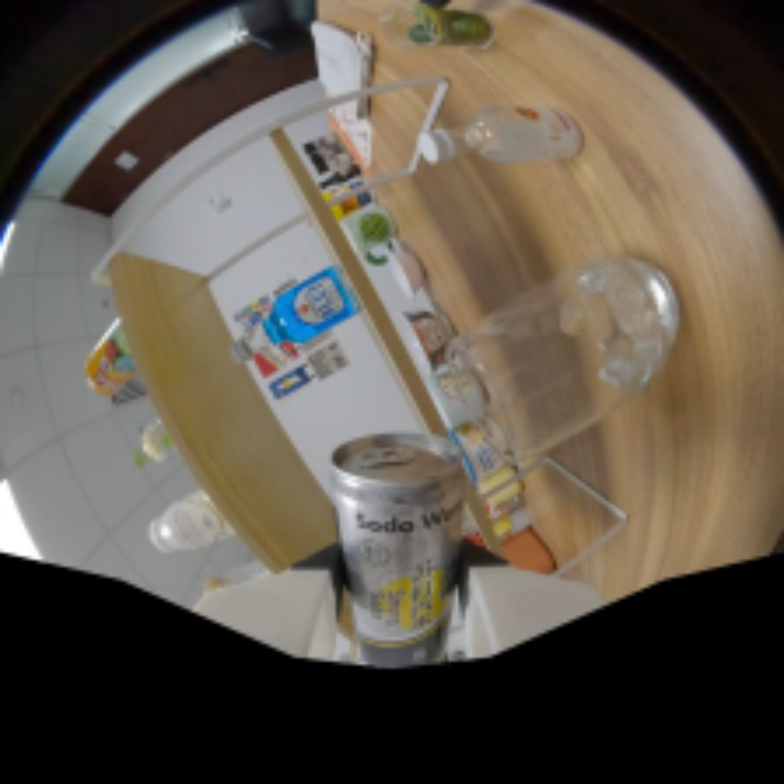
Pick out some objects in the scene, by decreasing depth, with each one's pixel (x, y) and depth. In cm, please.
white bottle: [190, 523], 21.0 cm
blue detergent pouch: [320, 302], 18.8 cm
clear glass with ice: [561, 355], 9.9 cm

